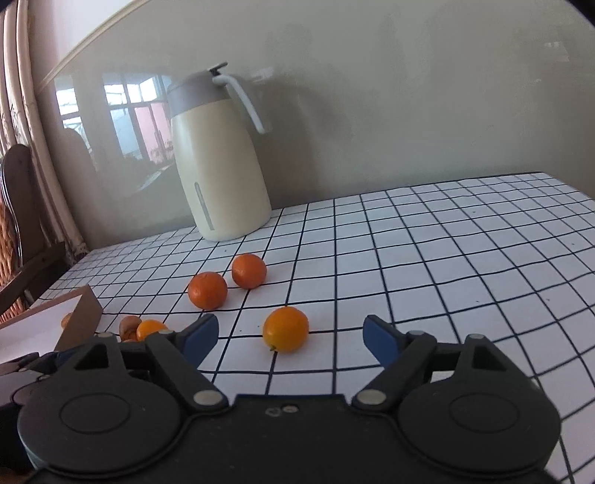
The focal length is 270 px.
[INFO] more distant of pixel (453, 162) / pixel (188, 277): pixel (453, 162)
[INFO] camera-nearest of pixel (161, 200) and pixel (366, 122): pixel (366, 122)
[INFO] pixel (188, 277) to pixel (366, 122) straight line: 15.4 inches
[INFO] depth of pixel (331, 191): 20.2 inches
